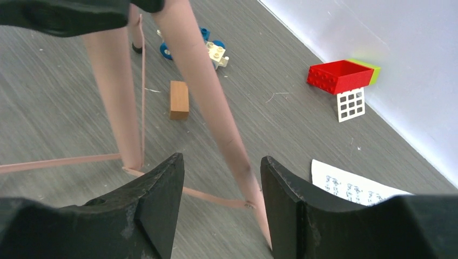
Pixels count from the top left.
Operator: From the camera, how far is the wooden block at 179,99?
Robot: Somewhere near 0.319 m.
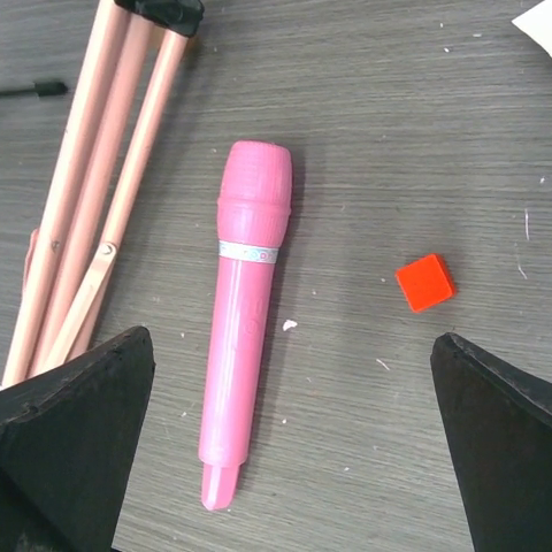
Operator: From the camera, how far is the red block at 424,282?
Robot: Somewhere near 0.268 m.
